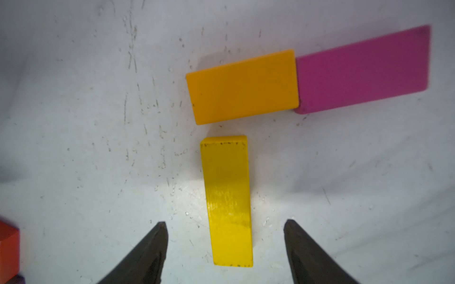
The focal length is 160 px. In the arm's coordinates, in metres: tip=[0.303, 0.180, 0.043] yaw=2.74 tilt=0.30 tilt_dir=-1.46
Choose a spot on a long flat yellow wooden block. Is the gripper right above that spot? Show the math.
Long flat yellow wooden block: pixel (227, 201)
Spot straight below the gripper: (228, 213)
Offset right in the picture ≈ -0.001 m
Offset up in the picture ≈ 0.009 m
Picture right, in the arm's axes = (cos(yaw), sin(yaw)) = (cos(2.74), sin(2.74)) = (-0.920, 0.391)
Picture up, in the arm's axes = (-sin(yaw), cos(yaw)) = (-0.391, -0.920)
Move = offset right · picture right + offset up · picture up = -0.001 · (-0.920, 0.391) + 0.009 · (-0.391, -0.920) = (-0.003, -0.009) m
Goal = tip + move = (0.303, 0.180) + (-0.003, -0.009) = (0.300, 0.171) m
Length of the move = √((-0.003)² + (-0.009)²) = 0.009 m
Lined up (within 0.02 m)? 0.009 < 0.02, so yes
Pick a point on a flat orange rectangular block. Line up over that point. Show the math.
Flat orange rectangular block: pixel (242, 87)
Spot straight below the gripper: (228, 213)
Offset right in the picture ≈ 0.007 m
Offset up in the picture ≈ 0.078 m
Picture right, in the arm's axes = (cos(yaw), sin(yaw)) = (cos(2.74), sin(2.74)) = (-0.920, 0.391)
Picture up, in the arm's axes = (-sin(yaw), cos(yaw)) = (-0.391, -0.920)
Move = offset right · picture right + offset up · picture up = 0.007 · (-0.920, 0.391) + 0.078 · (-0.391, -0.920) = (-0.037, -0.069) m
Goal = tip + move = (0.303, 0.180) + (-0.037, -0.069) = (0.266, 0.111) m
Length of the move = √((-0.037)² + (-0.069)²) = 0.078 m
Lined up to begin with (within 0.02 m)? 0.078 ≥ 0.02, so no
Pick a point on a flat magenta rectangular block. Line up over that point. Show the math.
Flat magenta rectangular block: pixel (361, 70)
Spot straight below the gripper: (228, 213)
Offset right in the picture ≈ 0.067 m
Offset up in the picture ≈ 0.086 m
Picture right, in the arm's axes = (cos(yaw), sin(yaw)) = (cos(2.74), sin(2.74)) = (-0.920, 0.391)
Picture up, in the arm's axes = (-sin(yaw), cos(yaw)) = (-0.391, -0.920)
Move = offset right · picture right + offset up · picture up = 0.067 · (-0.920, 0.391) + 0.086 · (-0.391, -0.920) = (-0.095, -0.053) m
Goal = tip + move = (0.303, 0.180) + (-0.095, -0.053) = (0.208, 0.127) m
Length of the move = √((-0.095)² + (-0.053)²) = 0.109 m
Lined up to begin with (within 0.02 m)? 0.109 ≥ 0.02, so no
